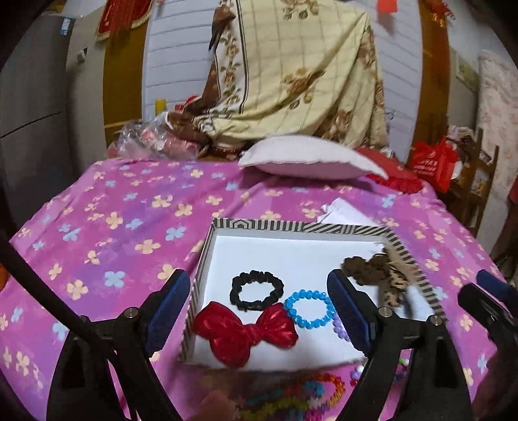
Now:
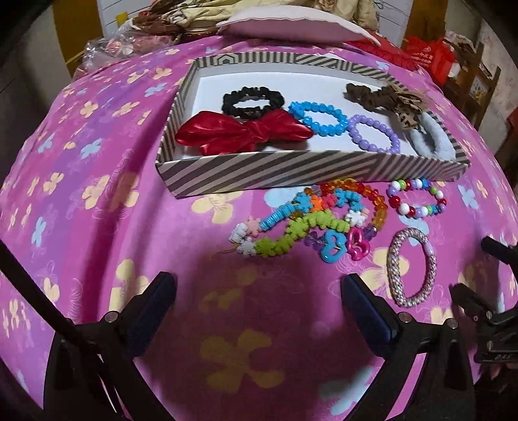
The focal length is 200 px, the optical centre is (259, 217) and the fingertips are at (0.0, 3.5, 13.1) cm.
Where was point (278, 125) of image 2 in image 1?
[272, 329]
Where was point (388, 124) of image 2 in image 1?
[375, 297]
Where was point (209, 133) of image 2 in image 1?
[218, 331]
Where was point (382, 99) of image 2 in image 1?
[374, 275]
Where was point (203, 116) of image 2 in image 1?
[214, 308]
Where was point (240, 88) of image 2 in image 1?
[248, 271]
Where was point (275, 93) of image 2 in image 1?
[277, 280]
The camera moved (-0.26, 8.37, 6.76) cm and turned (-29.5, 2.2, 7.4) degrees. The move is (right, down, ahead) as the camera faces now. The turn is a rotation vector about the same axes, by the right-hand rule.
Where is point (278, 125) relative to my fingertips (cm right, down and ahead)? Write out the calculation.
Match in image 1: (272, 329)
Lens distortion: too large to triangulate
Depth ≈ 15.2 cm
Right of the camera ≈ 1.6 cm
Down from the camera ≈ -7.6 cm
Offset = (right, down, depth) − fingertips = (1.6, -7.6, 15.2) − (0.0, 3.5, 13.1) = (1.6, -11.1, 2.1) cm
If I closed now, would that point be between the fingertips? no
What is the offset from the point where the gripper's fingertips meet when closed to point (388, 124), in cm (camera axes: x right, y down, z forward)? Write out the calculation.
Match in image 1: (375, 297)
Lens distortion: too large to triangulate
Depth ≈ 19.9 cm
Right of the camera ≈ 16.9 cm
Down from the camera ≈ -12.2 cm
Offset = (right, down, depth) − fingertips = (16.9, -12.2, 19.9) − (0.0, 3.5, 13.1) = (16.9, -15.7, 6.8) cm
If I closed now, would that point be between the fingertips? no
